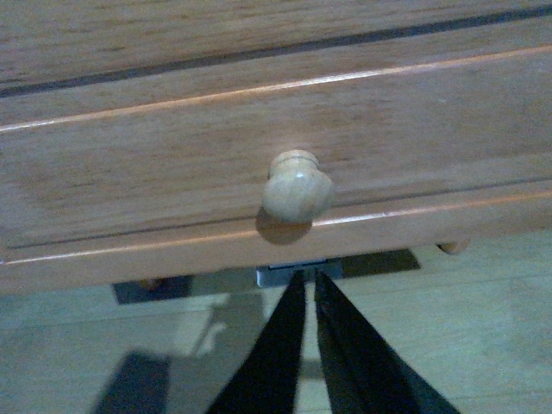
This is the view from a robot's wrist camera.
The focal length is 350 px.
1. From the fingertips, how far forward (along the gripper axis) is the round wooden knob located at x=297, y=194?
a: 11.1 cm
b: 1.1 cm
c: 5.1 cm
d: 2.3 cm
d: 2.3 cm
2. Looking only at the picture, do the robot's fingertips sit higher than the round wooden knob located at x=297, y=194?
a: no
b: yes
a: no
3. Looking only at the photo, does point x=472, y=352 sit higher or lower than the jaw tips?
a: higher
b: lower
b: lower
